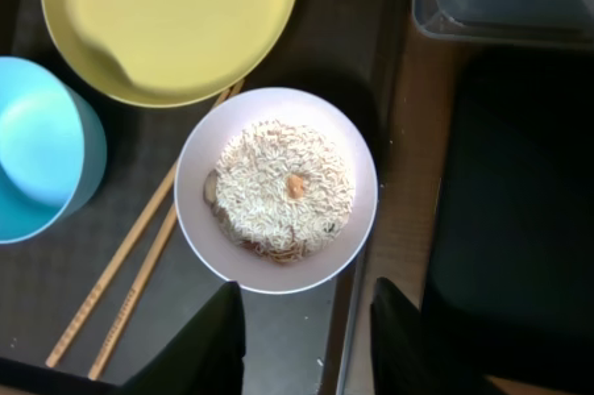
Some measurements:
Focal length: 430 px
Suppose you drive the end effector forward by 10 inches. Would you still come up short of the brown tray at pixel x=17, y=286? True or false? False.
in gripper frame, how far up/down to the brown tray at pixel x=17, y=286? Down 5.9 inches.
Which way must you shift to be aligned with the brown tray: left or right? Left.
